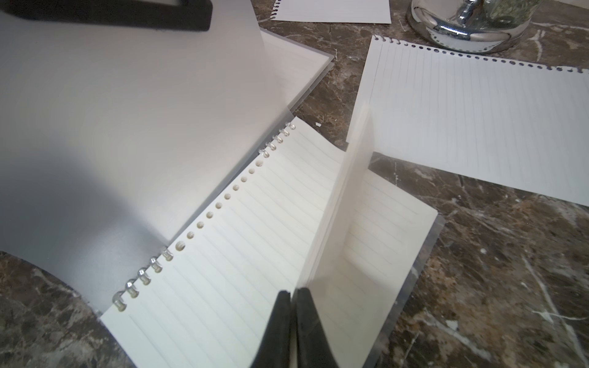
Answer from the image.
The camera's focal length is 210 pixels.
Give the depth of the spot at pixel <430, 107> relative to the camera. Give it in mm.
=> 219
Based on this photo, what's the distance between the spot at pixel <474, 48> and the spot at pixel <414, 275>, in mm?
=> 277
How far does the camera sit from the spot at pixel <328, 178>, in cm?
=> 18.1
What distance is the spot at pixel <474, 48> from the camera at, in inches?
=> 10.0
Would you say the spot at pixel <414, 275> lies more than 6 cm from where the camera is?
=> yes
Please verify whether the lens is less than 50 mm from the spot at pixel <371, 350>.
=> no
